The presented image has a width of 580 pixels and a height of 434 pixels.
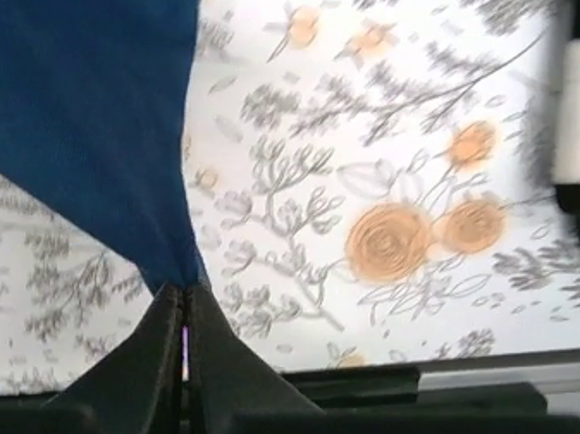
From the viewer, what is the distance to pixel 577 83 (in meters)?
0.287

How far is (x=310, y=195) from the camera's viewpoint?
298 mm

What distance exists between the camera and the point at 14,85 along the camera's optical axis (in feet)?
0.778

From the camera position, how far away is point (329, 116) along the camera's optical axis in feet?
0.941

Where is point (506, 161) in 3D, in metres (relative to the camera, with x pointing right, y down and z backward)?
(0.095, -0.025, -0.316)

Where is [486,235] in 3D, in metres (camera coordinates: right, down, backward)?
(0.089, 0.008, -0.328)

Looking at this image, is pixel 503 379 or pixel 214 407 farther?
pixel 503 379

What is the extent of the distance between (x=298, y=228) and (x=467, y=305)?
9.7 centimetres

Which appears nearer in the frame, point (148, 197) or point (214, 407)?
point (214, 407)

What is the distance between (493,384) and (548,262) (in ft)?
0.228

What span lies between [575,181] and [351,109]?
0.095m

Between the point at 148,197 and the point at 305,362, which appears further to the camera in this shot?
the point at 305,362

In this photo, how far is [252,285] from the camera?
0.307 m

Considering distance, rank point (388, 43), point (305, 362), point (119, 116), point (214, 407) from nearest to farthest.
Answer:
point (214, 407) < point (119, 116) < point (388, 43) < point (305, 362)

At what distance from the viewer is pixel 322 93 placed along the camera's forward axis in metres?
0.283

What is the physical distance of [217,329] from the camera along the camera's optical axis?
0.370 ft

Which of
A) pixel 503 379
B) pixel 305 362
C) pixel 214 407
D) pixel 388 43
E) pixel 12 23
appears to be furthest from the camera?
pixel 503 379

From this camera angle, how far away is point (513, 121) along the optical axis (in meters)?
0.309

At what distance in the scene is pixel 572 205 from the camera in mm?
300

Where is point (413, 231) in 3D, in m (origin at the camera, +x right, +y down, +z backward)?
(0.055, 0.007, -0.317)

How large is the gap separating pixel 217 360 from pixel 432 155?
0.740ft

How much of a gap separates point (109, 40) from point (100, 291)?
10.9cm

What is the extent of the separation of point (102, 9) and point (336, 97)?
0.101 m
